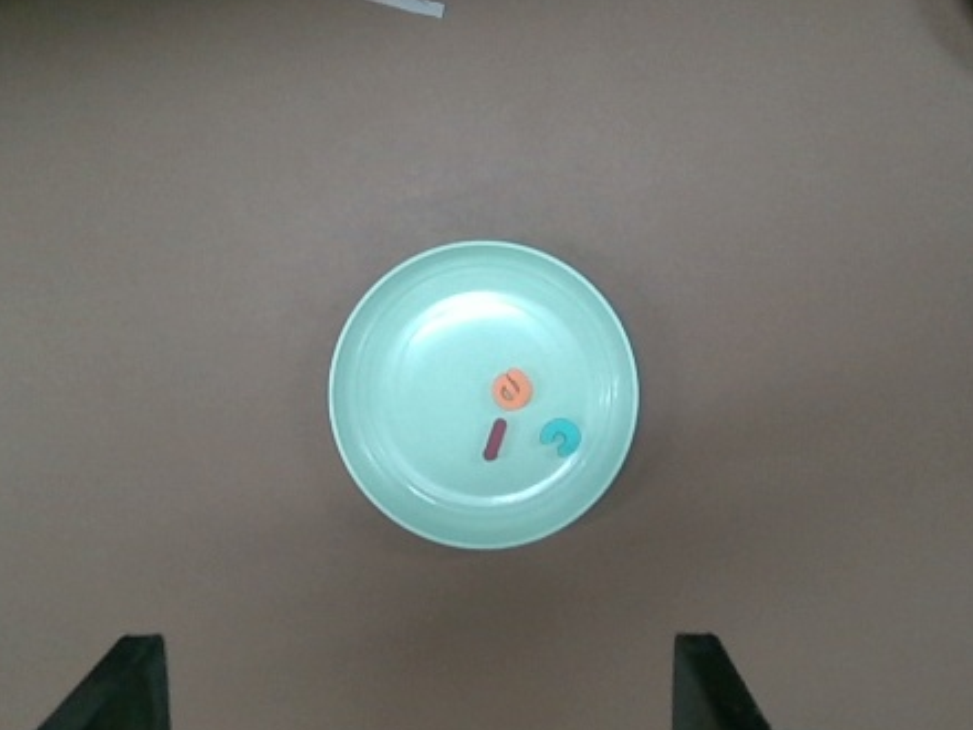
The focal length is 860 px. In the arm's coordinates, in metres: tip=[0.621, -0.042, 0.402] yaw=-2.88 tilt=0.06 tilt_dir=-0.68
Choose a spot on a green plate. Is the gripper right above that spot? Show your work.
Green plate: pixel (483, 374)
Going straight down, the gripper lands at: (483, 396)
Gap right in the image ≈ 0.000 m
Gap up in the image ≈ 0.015 m
Image right, in the arm's axes = (cos(yaw), sin(yaw)) = (cos(-2.88), sin(-2.88)) = (-0.966, -0.259)
Image up, in the arm's axes = (-sin(yaw), cos(yaw)) = (0.259, -0.966)
Move = gap right × image right + gap up × image up = 0.000 × (-0.966, -0.259) + 0.015 × (0.259, -0.966) = (0.004, -0.014) m
New position = tip + move = (0.621, -0.042) + (0.004, -0.014) = (0.625, -0.056) m
Distance to move = √(0.004² + (-0.014)²) = 0.015 m
Lined up (within 0.02 m)? 0.015 < 0.02, so yes
